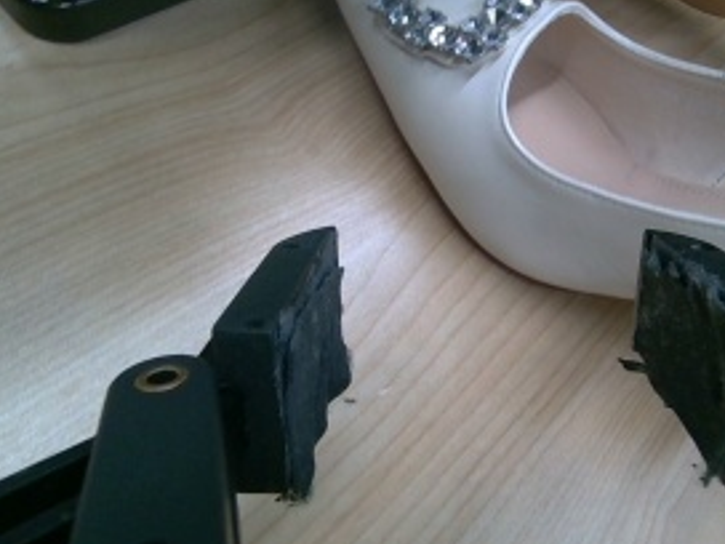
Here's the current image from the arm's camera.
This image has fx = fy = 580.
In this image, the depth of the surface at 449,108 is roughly 15.9 cm.
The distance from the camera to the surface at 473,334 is 16.8 cm.
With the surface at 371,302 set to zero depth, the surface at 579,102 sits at 3.3 cm.
